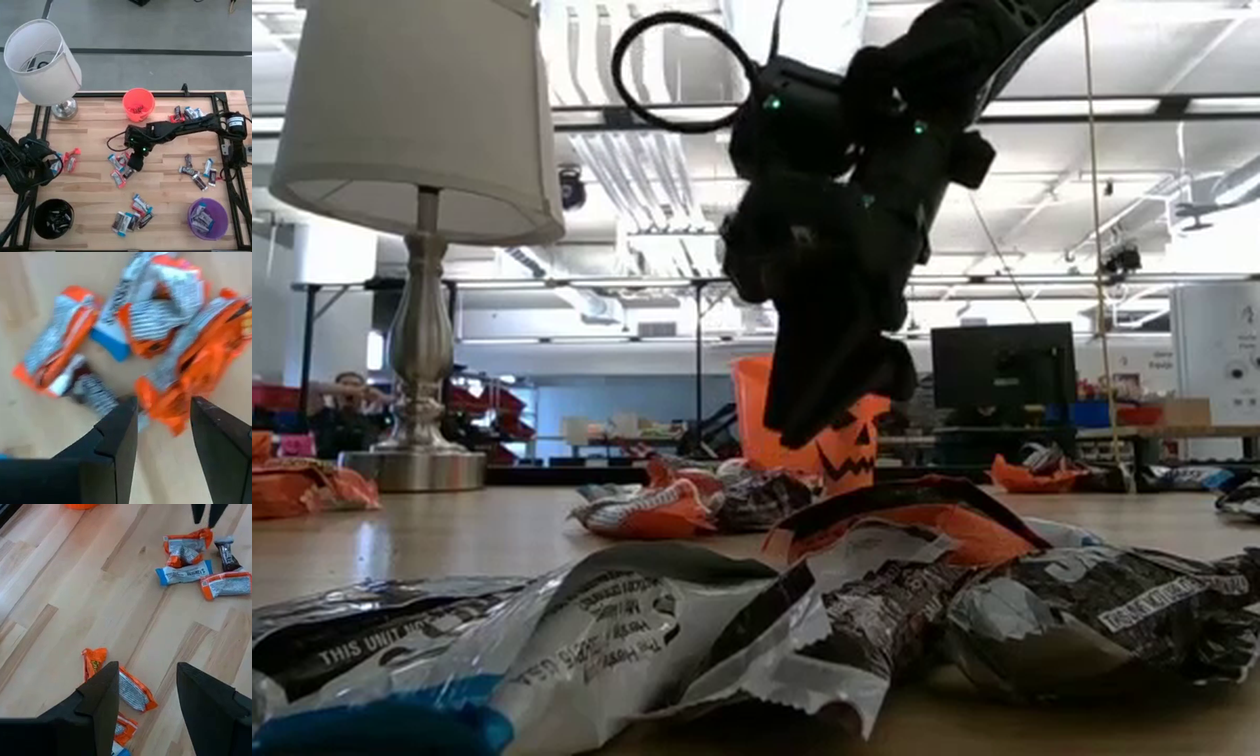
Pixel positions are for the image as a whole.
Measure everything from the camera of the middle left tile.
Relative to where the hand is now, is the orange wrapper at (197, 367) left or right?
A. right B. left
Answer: A. right
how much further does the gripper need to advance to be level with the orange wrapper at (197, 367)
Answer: 18 mm
